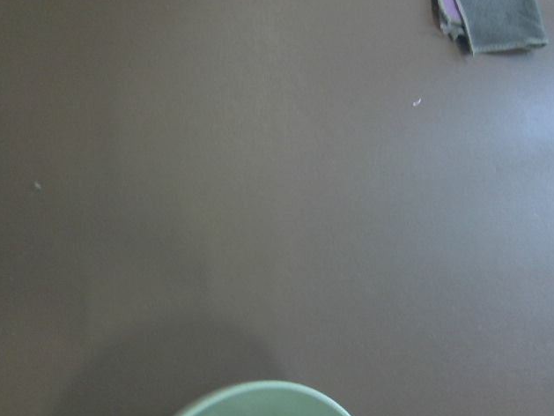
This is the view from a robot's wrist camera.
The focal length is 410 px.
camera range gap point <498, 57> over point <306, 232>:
11.4 cm
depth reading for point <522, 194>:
36.8 cm
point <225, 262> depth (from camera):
25.1 cm
